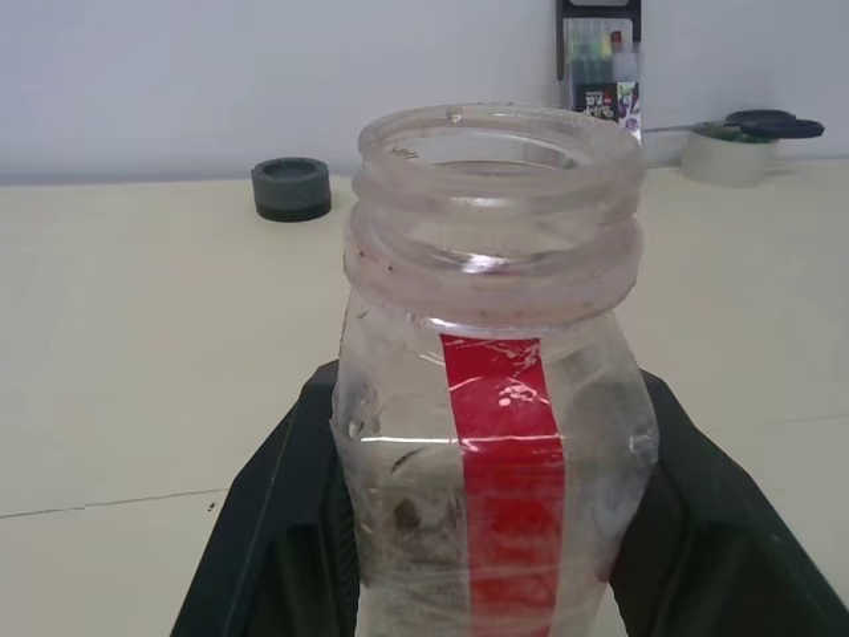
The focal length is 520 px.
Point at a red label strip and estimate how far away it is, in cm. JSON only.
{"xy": [514, 467], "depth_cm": 5.9}
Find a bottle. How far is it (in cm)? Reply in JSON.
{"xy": [496, 431], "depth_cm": 6.0}
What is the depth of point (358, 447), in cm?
6.2
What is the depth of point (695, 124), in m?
0.549
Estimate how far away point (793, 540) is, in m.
0.060
